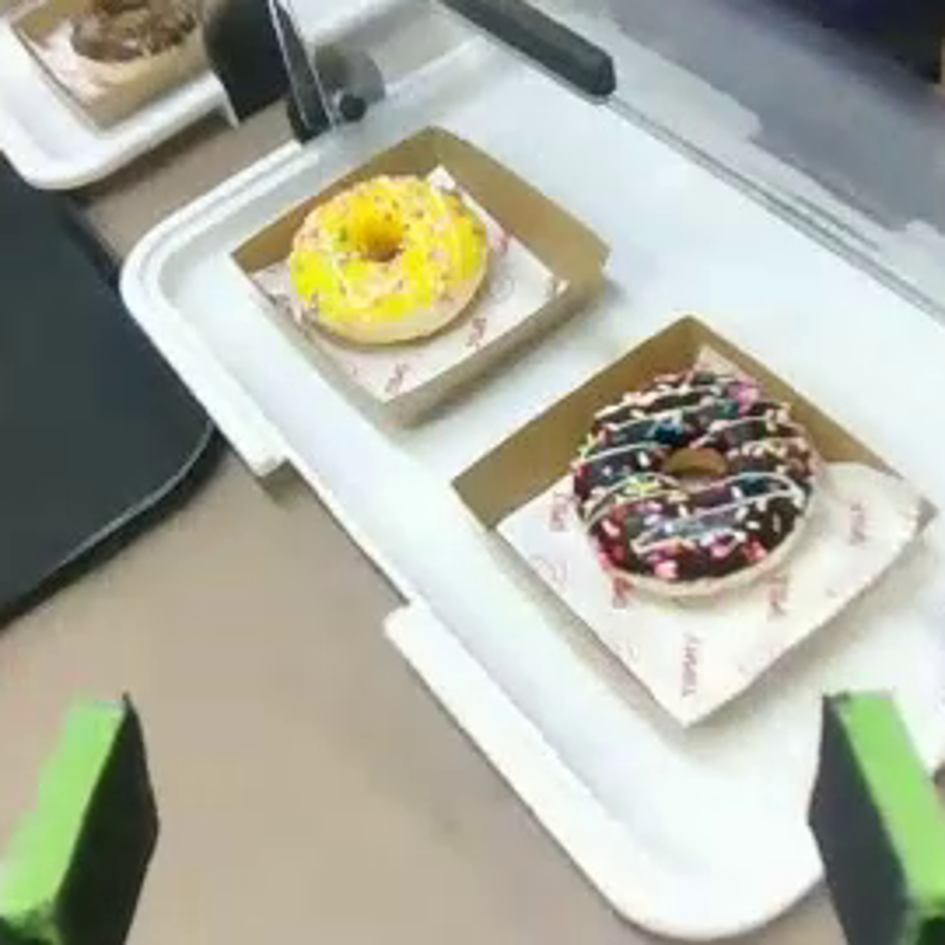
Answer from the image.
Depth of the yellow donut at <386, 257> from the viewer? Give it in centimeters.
61.0 centimeters
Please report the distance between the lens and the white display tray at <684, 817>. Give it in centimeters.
41.1 centimeters
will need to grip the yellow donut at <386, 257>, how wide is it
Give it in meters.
0.093 meters
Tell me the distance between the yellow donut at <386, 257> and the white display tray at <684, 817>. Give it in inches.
12.0 inches
